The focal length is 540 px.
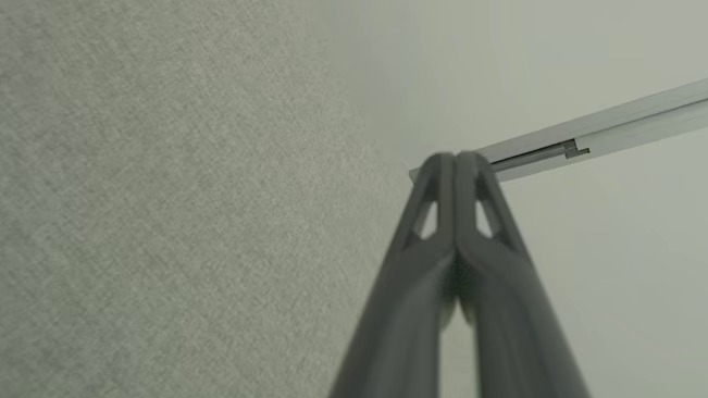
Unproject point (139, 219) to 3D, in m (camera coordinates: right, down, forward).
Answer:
(-0.075, 0.006, 0.212)

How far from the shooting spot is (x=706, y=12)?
555mm

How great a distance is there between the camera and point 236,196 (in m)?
0.256

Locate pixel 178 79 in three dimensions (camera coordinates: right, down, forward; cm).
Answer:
(-7.4, -5.2, 24.4)

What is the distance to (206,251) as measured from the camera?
234 millimetres

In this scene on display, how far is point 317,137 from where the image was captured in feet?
1.069

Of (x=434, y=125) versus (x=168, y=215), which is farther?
(x=434, y=125)

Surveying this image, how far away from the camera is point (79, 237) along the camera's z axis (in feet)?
0.633

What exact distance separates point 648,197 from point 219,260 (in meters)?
0.666

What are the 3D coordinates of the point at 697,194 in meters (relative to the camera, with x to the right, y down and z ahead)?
(0.481, -0.001, 0.681)

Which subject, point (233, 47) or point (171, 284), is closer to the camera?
point (171, 284)

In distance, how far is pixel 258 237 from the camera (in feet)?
0.852

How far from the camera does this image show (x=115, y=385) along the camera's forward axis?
0.632 ft

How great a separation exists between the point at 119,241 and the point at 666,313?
2.767ft

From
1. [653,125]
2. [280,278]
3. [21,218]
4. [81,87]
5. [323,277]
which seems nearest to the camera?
[21,218]

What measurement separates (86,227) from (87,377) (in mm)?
46

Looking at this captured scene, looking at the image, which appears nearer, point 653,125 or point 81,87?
point 81,87

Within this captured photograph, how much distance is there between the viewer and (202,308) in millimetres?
226

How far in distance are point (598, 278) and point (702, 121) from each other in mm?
299

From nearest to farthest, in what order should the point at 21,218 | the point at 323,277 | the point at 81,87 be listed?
the point at 21,218
the point at 81,87
the point at 323,277

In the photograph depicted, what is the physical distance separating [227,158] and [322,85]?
0.116 meters

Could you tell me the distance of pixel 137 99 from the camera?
0.224 metres
